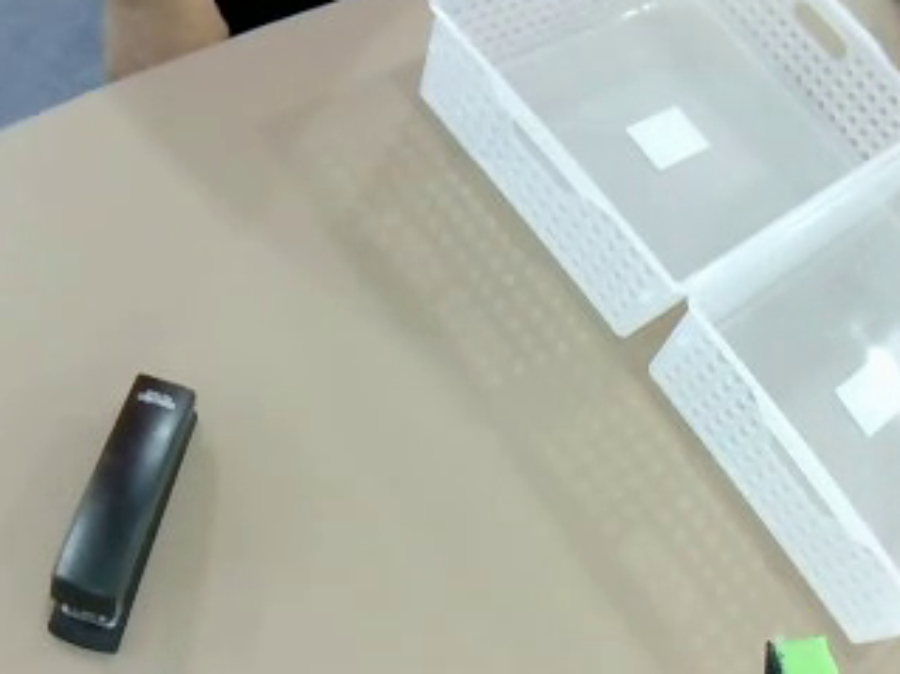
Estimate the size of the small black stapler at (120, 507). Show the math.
Real size: about 12.2 cm
Edges: (73, 645), (163, 381)
Apparent size = sqrt((163 - 73)^2 + (645 - 381)^2) = 279 px
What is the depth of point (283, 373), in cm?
50.1
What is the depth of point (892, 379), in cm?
59.6
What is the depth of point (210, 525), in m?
0.462
